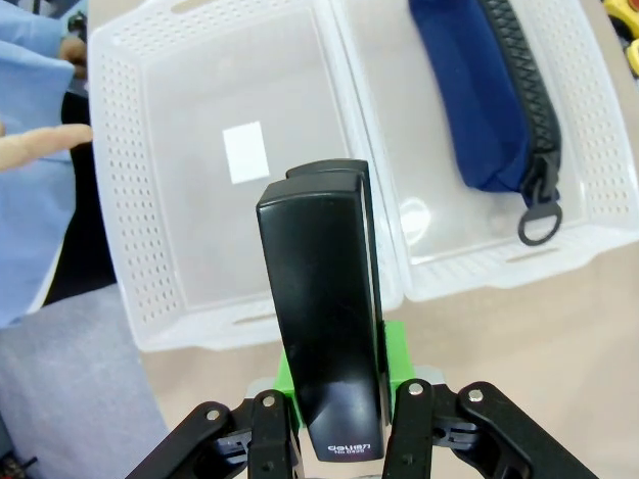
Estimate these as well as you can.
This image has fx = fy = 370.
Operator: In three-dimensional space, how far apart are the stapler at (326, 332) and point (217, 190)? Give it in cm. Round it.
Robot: Approximately 25 cm
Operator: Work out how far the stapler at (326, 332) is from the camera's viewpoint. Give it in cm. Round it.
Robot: Approximately 10 cm
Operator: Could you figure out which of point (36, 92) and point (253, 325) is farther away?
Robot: Point (36, 92)
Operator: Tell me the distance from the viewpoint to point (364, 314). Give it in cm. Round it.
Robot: Approximately 10 cm
